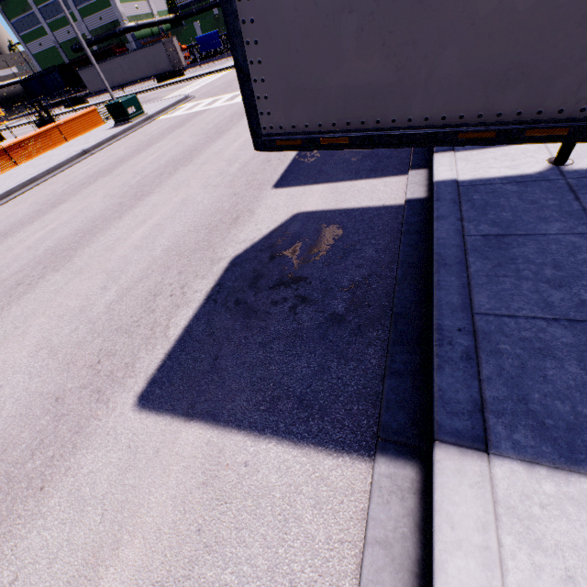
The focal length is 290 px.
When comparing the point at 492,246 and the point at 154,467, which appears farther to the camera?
the point at 492,246

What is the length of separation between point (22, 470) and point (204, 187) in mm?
6426

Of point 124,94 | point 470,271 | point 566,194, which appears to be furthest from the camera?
point 124,94

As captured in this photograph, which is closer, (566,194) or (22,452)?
(22,452)

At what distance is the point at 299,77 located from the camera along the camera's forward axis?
2.31 m

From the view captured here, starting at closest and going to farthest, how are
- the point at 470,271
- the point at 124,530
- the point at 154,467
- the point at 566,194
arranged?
the point at 124,530 → the point at 154,467 → the point at 470,271 → the point at 566,194

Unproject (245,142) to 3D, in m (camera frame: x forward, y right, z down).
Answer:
(9.59, -1.57, -4.93)

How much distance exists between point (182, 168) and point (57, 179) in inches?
281

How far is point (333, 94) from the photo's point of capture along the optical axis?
2.32 metres

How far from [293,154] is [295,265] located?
468 cm

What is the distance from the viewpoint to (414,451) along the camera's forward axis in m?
2.25

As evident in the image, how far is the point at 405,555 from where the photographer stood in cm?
186

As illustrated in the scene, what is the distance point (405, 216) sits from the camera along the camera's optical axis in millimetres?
4449

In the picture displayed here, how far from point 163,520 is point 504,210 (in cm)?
490

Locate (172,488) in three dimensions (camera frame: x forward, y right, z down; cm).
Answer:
(254, -104, 168)

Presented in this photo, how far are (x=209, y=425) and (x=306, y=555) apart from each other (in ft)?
4.43

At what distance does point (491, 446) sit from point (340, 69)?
2900 millimetres

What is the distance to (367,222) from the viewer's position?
15.5 feet

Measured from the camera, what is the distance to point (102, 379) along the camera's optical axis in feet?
11.9

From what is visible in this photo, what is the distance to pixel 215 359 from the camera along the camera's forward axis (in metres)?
3.44

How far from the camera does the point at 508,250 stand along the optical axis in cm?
322

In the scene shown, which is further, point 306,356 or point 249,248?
point 249,248

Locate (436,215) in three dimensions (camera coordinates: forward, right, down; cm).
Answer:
(393, 191, -104)
